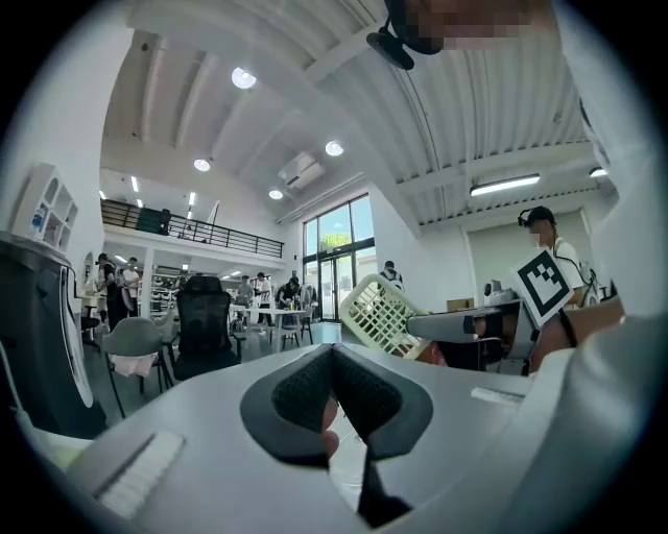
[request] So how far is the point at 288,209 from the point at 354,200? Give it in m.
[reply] Straight line: 3.16 meters.
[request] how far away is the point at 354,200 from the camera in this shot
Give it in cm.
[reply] It's about 528 centimeters away.
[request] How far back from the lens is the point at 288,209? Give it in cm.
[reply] 678 centimeters, roughly.
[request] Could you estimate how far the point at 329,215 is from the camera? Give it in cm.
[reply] About 596 centimeters.
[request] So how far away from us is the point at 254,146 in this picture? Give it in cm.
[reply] It's roughly 400 centimeters from the lens.
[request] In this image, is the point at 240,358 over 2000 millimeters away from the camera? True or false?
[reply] False
